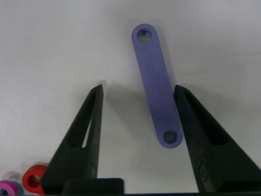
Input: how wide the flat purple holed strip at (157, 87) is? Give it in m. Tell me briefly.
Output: For the flat purple holed strip at (157, 87), the width is 0.018 metres.
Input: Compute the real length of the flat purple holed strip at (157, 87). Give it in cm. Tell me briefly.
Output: Lengthwise, the flat purple holed strip at (157, 87) comes in at around 8.9 centimetres.
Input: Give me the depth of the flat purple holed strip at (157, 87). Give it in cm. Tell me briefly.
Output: Measured from the camera, the flat purple holed strip at (157, 87) is 12.4 centimetres away.
